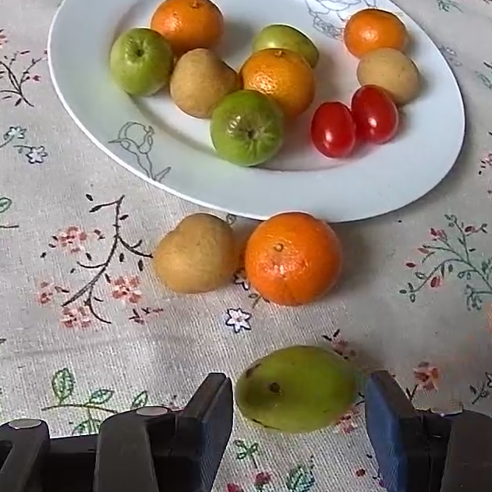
Operator: After rotating the image a quarter turn to the right, would the red fruit @ (376, 117) sit above or below the orange @ (293, 258)?
Robot: Below.
Operator: If the red fruit @ (376, 117) shifted slightly left in the frame, would the horizontal distance between the red fruit @ (376, 117) and the orange @ (293, 258) shrink?
Robot: Yes.
Operator: After applying np.flipud to the image, which would appear higher, the red fruit @ (376, 117) or the green fruit @ (298, 388)?
Robot: The green fruit.
Operator: Pulling a blind down over this picture from the top, which disappears first: the red fruit @ (376, 117) or the green fruit @ (298, 388)?
Robot: The red fruit.
